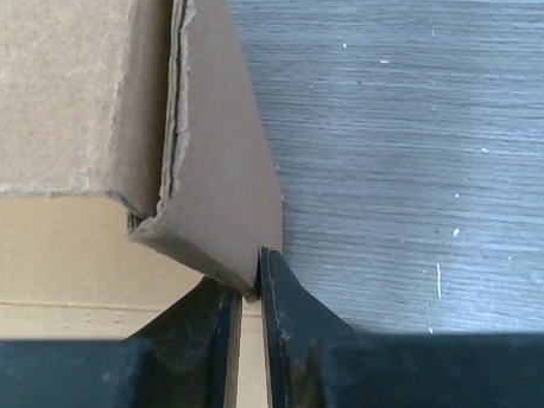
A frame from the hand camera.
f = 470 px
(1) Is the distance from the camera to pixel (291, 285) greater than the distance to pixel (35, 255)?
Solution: no
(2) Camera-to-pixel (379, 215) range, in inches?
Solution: 9.2 inches
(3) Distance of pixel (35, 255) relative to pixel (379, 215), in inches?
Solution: 7.4 inches
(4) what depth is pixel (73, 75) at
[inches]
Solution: 2.5 inches
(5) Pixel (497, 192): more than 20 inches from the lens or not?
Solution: no
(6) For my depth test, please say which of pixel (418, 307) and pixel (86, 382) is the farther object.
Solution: pixel (418, 307)
